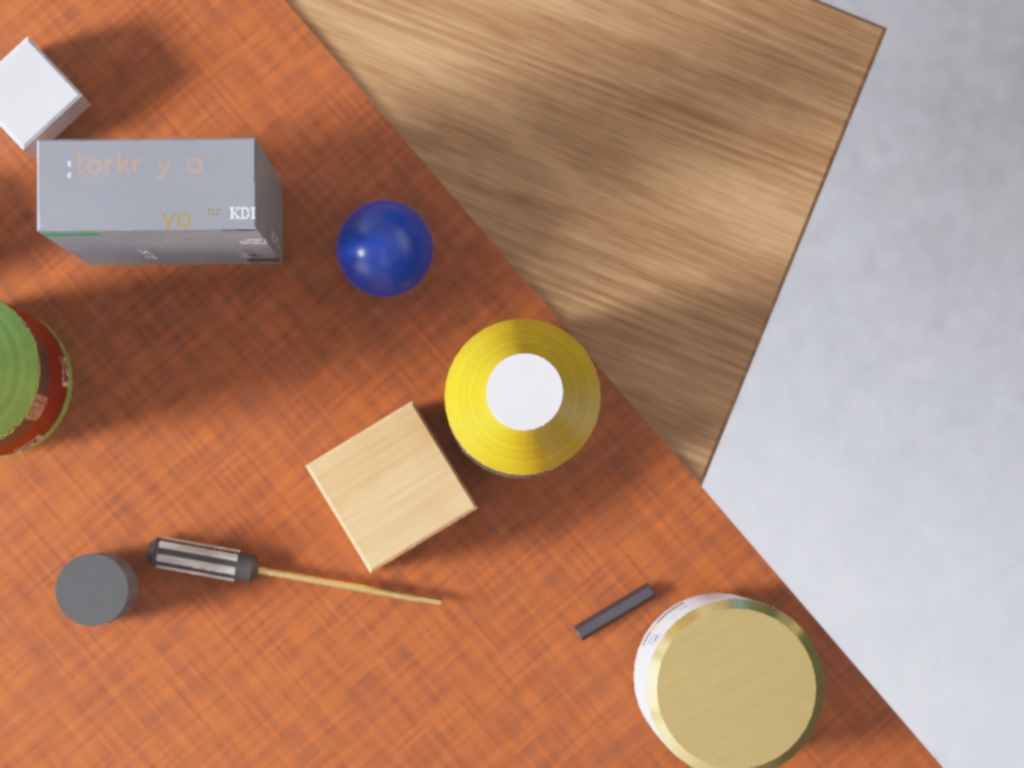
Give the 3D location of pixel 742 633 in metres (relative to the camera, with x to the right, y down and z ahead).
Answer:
(0.095, 0.103, 1.357)

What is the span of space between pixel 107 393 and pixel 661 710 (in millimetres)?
298

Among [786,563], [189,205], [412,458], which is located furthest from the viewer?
[786,563]

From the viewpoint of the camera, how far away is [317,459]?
4.641ft

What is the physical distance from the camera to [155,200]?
129.6cm

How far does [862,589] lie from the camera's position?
7.725ft

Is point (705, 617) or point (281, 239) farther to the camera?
point (281, 239)

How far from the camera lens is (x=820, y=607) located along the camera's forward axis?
2.354 m

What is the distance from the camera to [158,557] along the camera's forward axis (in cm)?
145.2

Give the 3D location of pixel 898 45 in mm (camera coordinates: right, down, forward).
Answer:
(279, -244, 2371)

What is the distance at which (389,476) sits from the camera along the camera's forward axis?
4.638 feet

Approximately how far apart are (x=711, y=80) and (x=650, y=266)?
88 millimetres

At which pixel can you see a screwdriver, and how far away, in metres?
[246,567], 1.452 metres

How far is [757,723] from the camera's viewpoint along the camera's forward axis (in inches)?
53.35

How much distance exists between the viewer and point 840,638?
2.353m

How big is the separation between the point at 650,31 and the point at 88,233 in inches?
11.97

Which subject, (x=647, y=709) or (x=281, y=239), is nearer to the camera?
(x=647, y=709)

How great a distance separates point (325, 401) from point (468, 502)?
0.313ft
